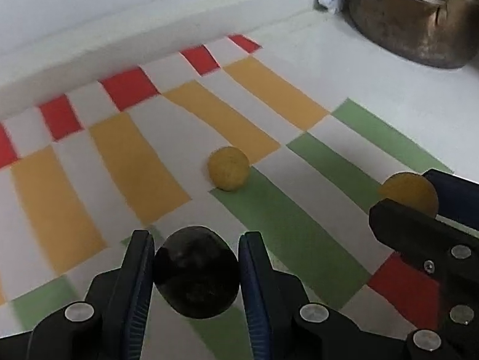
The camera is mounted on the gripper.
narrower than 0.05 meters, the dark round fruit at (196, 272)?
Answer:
yes
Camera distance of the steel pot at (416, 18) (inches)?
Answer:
about 14.0 inches
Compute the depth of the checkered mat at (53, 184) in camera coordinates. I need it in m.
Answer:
about 0.257 meters
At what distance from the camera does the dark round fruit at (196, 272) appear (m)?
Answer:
about 0.106 meters
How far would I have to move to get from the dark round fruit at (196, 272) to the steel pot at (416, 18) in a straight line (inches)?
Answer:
about 15.6 inches
